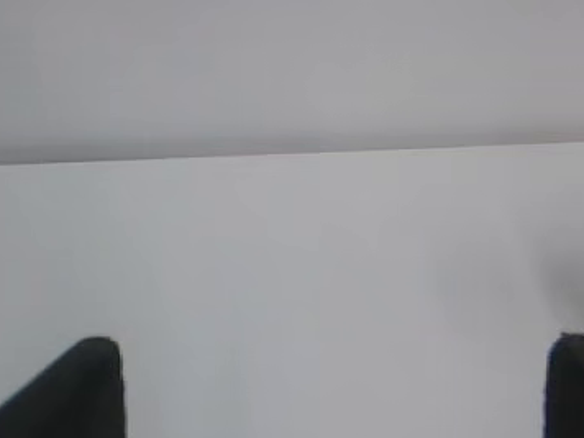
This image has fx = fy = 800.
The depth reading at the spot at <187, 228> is 56.4cm.
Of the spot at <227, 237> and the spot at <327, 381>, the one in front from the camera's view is the spot at <327, 381>.
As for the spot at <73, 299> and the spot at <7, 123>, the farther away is the spot at <7, 123>.
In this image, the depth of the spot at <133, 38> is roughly 55.7cm.
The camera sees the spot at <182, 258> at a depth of 54.4cm.
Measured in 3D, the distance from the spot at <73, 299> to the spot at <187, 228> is 9.1cm.
